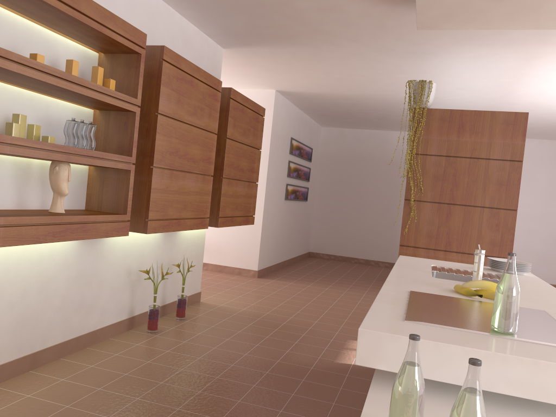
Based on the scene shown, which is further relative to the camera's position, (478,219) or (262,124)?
(262,124)

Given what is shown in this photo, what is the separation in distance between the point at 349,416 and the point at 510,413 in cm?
148

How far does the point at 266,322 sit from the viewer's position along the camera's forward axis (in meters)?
4.26

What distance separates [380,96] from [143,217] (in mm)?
3986

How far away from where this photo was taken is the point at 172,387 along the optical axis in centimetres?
269

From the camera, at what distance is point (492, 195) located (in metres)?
3.98

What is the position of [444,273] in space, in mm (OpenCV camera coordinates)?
(939, 368, 2709)

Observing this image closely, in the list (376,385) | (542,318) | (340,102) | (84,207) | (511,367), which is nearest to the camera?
(511,367)

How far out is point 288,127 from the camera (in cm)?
708

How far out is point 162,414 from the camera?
237 centimetres

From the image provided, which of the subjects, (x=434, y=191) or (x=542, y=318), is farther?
(x=434, y=191)

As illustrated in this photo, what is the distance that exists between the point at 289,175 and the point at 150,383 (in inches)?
194

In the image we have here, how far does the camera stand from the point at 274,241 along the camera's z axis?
700 cm

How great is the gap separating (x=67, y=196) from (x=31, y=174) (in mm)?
295

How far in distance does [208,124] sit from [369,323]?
270cm

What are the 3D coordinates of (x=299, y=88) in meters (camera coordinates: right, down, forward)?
(0.28, -1.52, 6.08)

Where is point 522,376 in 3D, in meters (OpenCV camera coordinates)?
(0.60, 0.41, 1.18)

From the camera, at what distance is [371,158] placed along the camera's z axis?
8.93 metres

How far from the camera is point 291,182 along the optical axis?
7.53 m

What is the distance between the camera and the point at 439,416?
116 centimetres

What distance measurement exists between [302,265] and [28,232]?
6078mm

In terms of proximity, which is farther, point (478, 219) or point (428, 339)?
point (478, 219)

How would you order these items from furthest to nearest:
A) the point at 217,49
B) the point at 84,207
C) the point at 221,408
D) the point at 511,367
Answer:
the point at 217,49, the point at 84,207, the point at 221,408, the point at 511,367
